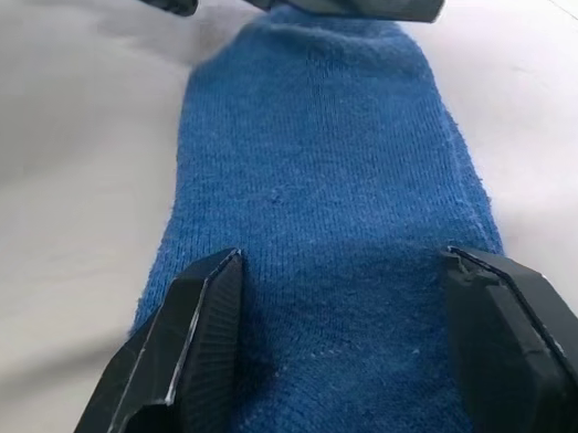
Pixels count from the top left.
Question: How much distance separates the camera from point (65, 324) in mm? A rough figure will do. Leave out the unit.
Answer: 97

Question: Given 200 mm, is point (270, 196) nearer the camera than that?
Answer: yes

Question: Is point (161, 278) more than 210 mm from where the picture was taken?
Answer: no

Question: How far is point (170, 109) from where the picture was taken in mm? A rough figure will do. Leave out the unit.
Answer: 138

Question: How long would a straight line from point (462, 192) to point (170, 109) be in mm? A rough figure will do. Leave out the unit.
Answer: 90

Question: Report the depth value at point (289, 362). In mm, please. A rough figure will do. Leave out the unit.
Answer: 88

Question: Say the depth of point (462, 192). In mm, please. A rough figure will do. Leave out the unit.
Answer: 112

